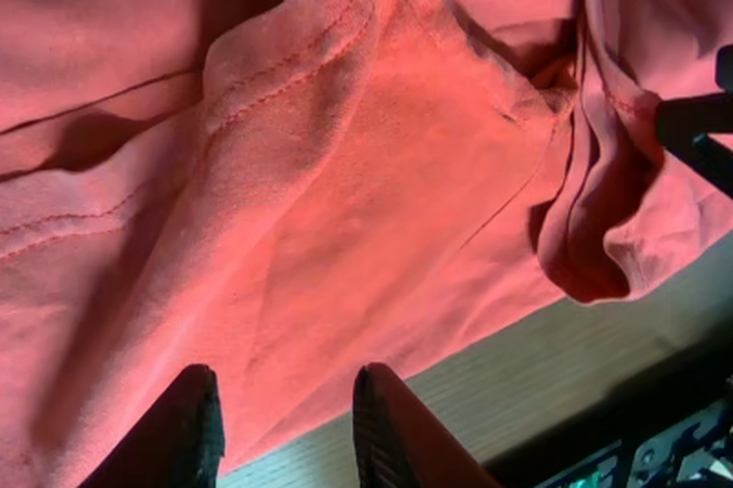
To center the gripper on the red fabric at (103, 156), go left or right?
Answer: Left.
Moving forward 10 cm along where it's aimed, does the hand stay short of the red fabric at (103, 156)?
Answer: No.
